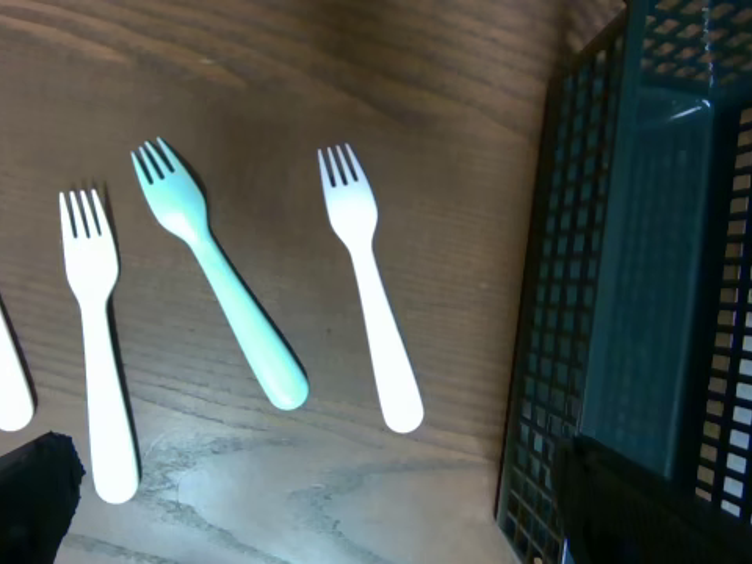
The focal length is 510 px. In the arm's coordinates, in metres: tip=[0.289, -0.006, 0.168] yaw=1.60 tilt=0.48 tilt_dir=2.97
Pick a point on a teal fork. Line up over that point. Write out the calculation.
Teal fork: at (169, 187)
Spot straight below the gripper: (274, 351)
Offset right in the image ≈ -0.055 m
Offset up in the image ≈ 0.085 m
Image right, in the arm's axes = (cos(yaw), sin(yaw)) = (cos(1.60), sin(1.60)) = (-0.029, 1.000)
Image up, in the arm's axes = (-sin(yaw), cos(yaw)) = (-1.000, -0.029)
Move = offset right × image right + offset up × image up = -0.055 × (-0.029, 1.000) + 0.085 × (-1.000, -0.029) = (-0.083, -0.057) m
Target = tip + move = (0.289, -0.006) + (-0.083, -0.057) = (0.206, -0.063) m
Distance to move = √((-0.083)² + (-0.057)²) = 0.101 m
Lined up before moving (within 0.02 m)? 0.101 ≥ 0.02, so no
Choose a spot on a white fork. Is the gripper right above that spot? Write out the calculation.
White fork: at (90, 257)
Spot straight below the gripper: (274, 351)
Offset right in the image ≈ -0.096 m
Offset up in the image ≈ 0.048 m
Image right, in the arm's axes = (cos(yaw), sin(yaw)) = (cos(1.60), sin(1.60)) = (-0.029, 1.000)
Image up, in the arm's axes = (-sin(yaw), cos(yaw)) = (-1.000, -0.029)
Move = offset right × image right + offset up × image up = -0.096 × (-0.029, 1.000) + 0.048 × (-1.000, -0.029) = (-0.045, -0.097) m
Target = tip + move = (0.289, -0.006) + (-0.045, -0.097) = (0.244, -0.103) m
Distance to move = √((-0.045)² + (-0.097)²) = 0.107 m
Lined up (within 0.02 m)? 0.107 ≥ 0.02, so no
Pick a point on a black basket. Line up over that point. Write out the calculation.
Black basket: at (660, 365)
Spot straight below the gripper: (274, 351)
Offset right in the image ≈ 0.221 m
Offset up in the image ≈ -0.007 m
Image right, in the arm's axes = (cos(yaw), sin(yaw)) = (cos(1.60), sin(1.60)) = (-0.029, 1.000)
Image up, in the arm's axes = (-sin(yaw), cos(yaw)) = (-1.000, -0.029)
Move = offset right × image right + offset up × image up = 0.221 × (-0.029, 1.000) + (-0.007) × (-1.000, -0.029) = (0.001, 0.221) m
Target = tip + move = (0.289, -0.006) + (0.001, 0.221) = (0.290, 0.215) m
Distance to move = √(0.001² + 0.221²) = 0.221 m
Lined up before moving (within 0.02 m)? 0.221 ≥ 0.02, so no
